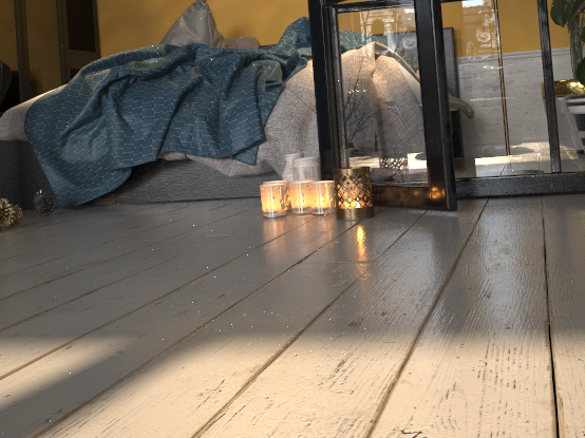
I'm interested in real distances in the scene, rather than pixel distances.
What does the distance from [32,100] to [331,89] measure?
1.57 meters

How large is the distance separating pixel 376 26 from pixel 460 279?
132 centimetres

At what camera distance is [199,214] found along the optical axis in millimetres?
3100

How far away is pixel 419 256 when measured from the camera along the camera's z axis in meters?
1.83

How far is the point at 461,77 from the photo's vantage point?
2.90 metres

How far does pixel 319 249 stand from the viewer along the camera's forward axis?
205 cm

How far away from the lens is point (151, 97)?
3657 millimetres

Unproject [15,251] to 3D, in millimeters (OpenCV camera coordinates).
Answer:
(-712, 82, 2427)

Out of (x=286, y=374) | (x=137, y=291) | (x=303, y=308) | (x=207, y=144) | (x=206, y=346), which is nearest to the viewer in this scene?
(x=286, y=374)

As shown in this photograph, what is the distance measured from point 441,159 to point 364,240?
1.57ft

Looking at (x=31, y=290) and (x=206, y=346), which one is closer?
(x=206, y=346)

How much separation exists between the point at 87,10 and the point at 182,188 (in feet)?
8.62

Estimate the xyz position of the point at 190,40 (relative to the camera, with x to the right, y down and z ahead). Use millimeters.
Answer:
(-544, -948, 4907)

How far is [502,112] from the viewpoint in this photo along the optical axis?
289 cm

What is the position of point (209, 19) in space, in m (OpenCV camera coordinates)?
(-0.45, -1.07, 4.96)

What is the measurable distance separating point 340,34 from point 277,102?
2.07ft

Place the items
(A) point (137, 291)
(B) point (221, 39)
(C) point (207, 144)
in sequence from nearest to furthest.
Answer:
1. (A) point (137, 291)
2. (C) point (207, 144)
3. (B) point (221, 39)

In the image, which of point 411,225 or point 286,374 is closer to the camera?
point 286,374

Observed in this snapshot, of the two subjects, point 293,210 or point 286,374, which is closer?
point 286,374

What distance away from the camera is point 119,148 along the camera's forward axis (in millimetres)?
3583

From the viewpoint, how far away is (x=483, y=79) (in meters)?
2.89

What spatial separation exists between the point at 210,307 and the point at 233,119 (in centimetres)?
205

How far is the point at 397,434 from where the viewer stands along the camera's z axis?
33.3 inches
